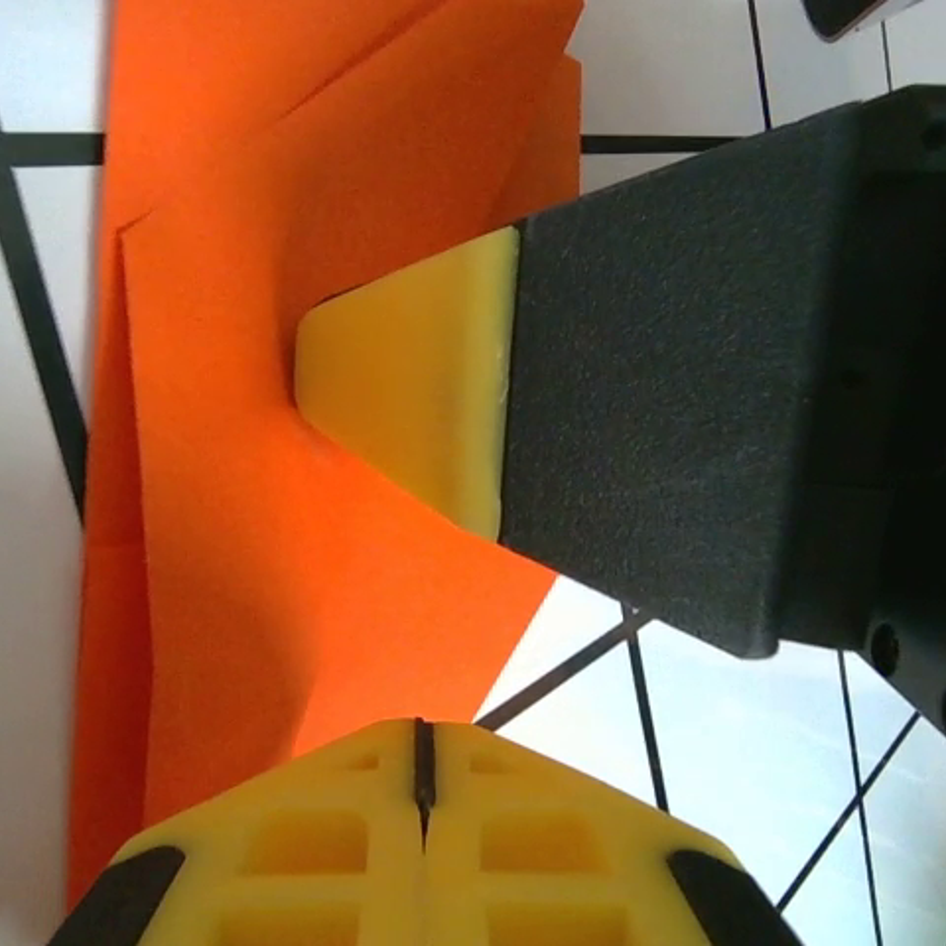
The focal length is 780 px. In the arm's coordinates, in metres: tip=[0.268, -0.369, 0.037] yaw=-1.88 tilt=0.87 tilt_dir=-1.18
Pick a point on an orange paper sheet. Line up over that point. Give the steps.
Orange paper sheet: at (306, 146)
Where the gripper would land: (303, 719)
Gap right in the image ≈ -0.002 m
Gap up in the image ≈ 0.084 m
Image right, in the arm's axes = (cos(yaw), sin(yaw)) = (cos(-1.88), sin(-1.88)) = (-0.304, -0.953)
Image up, in the arm's axes = (-sin(yaw), cos(yaw)) = (0.953, -0.304)
Move = gap right · image right + gap up · image up = -0.002 · (-0.304, -0.953) + 0.084 · (0.953, -0.304) = (0.081, -0.024) m
Target = tip + move = (0.268, -0.369) + (0.081, -0.024) = (0.349, -0.393) m
Length of the move = √(0.081² + (-0.024)²) = 0.084 m
Lined up before moving (within 0.02 m)? 0.084 ≥ 0.02, so no
